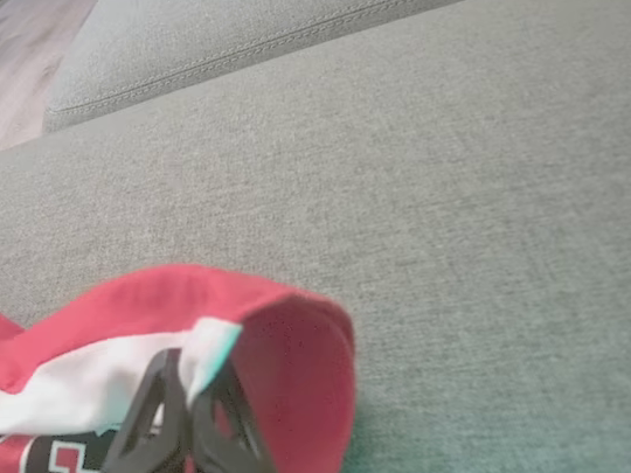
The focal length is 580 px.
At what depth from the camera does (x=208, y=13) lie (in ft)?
1.72

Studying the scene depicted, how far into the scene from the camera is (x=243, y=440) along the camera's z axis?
0.257 feet

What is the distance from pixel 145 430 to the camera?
0.258 feet

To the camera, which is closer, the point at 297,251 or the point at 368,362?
the point at 368,362

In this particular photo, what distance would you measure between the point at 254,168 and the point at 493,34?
12.4 centimetres

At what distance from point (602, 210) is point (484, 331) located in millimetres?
50

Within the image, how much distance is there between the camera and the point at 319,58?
310 mm

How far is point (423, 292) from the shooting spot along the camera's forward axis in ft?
0.51

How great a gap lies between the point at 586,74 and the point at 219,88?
16.7 cm

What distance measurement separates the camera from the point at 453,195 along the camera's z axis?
0.599 ft

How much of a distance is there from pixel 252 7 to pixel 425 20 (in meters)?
0.24

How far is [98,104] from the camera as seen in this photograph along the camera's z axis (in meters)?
0.50

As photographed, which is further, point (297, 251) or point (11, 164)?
point (11, 164)

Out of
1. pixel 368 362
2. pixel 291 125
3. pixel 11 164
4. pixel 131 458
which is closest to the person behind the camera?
pixel 131 458

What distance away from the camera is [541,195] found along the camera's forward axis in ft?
0.58

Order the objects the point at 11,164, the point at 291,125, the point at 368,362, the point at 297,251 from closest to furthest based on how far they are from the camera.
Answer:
1. the point at 368,362
2. the point at 297,251
3. the point at 291,125
4. the point at 11,164

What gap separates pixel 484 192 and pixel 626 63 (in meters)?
0.08

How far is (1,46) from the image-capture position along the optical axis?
2.39m

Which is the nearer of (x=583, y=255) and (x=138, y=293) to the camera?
(x=138, y=293)

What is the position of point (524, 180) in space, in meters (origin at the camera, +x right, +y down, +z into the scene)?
(0.057, -0.015, 0.182)

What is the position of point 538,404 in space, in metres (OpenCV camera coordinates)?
(0.045, 0.035, 0.125)

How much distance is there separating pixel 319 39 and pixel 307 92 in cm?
24.0

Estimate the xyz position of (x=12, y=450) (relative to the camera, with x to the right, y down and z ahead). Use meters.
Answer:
(-0.064, 0.045, 0.108)
